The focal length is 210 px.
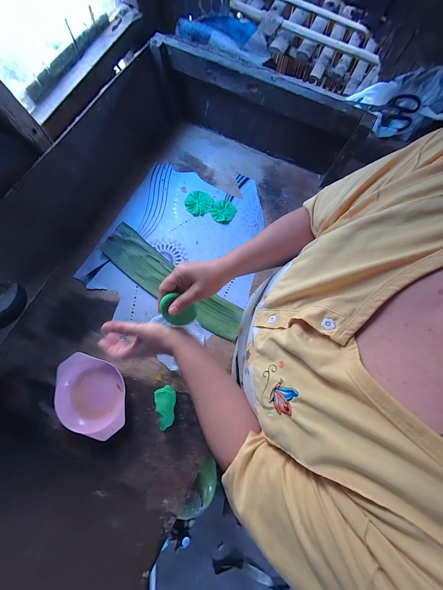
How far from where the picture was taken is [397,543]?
12.0 centimetres

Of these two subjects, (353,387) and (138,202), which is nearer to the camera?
(353,387)

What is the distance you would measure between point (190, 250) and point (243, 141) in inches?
14.93

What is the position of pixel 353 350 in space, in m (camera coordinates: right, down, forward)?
(0.119, 0.050, 0.193)

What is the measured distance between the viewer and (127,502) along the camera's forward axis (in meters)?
0.430

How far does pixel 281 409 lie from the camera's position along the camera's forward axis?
0.709ft

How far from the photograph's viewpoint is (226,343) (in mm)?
523

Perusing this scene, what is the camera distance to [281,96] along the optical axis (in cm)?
48.0

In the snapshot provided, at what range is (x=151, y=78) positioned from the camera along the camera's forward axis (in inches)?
21.07

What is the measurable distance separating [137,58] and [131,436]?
86.3 cm

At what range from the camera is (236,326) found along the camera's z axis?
52.7cm

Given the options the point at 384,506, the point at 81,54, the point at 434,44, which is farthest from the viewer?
the point at 81,54

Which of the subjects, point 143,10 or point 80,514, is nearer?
point 80,514

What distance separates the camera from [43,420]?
47.5 centimetres

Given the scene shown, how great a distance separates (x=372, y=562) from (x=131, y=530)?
1.496ft

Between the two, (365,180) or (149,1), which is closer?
(365,180)

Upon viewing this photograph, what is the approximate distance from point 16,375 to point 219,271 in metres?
0.547

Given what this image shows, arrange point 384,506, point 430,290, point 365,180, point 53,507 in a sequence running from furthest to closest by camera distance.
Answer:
1. point 53,507
2. point 365,180
3. point 430,290
4. point 384,506

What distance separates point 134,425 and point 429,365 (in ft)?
1.747

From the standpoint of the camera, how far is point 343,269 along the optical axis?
0.223 metres

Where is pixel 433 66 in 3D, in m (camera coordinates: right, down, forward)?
(0.457, -0.492, 0.461)

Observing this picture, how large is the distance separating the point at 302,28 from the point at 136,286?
2.687ft

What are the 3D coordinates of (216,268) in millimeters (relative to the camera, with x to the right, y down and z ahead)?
(-7, -41, 325)
